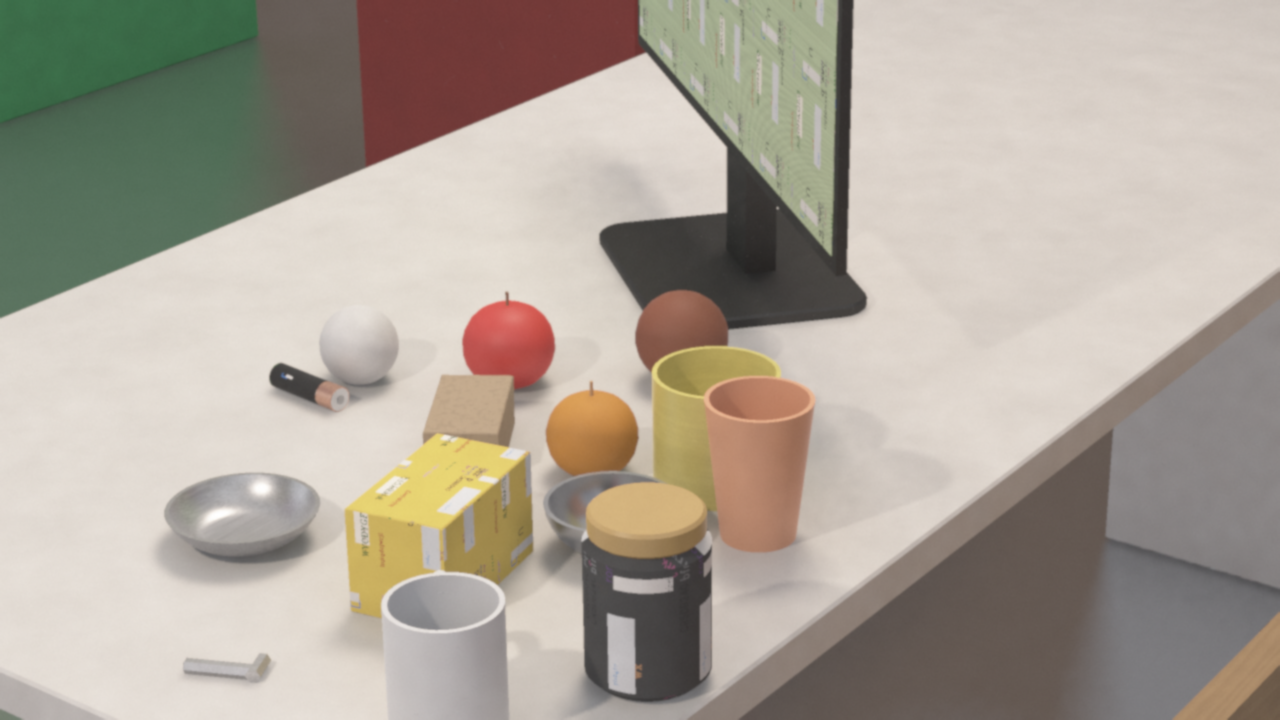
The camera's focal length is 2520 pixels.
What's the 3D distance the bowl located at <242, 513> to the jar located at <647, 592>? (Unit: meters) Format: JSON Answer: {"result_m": 0.35}
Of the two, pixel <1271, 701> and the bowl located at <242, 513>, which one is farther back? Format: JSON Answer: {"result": "bowl located at <242, 513>"}
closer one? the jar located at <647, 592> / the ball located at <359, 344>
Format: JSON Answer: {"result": "jar"}
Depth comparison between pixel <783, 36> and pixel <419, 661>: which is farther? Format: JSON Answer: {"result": "pixel <783, 36>"}
